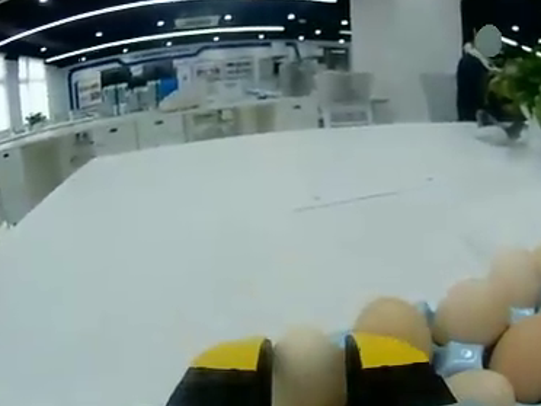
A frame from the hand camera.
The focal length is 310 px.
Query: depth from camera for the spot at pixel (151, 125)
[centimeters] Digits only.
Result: 233.8
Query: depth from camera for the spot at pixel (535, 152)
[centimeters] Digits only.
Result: 61.5
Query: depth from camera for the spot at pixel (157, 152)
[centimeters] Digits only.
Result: 82.1
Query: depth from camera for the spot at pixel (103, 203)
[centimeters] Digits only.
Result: 46.2
